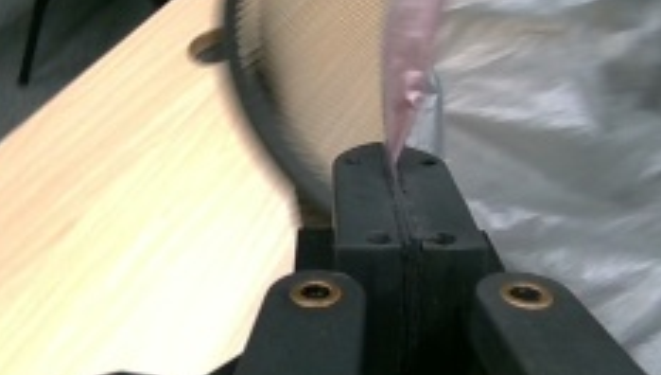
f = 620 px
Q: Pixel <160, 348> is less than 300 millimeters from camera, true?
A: no
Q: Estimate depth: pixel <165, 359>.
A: 397 millimeters
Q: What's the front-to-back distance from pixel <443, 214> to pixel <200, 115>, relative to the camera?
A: 432 millimeters
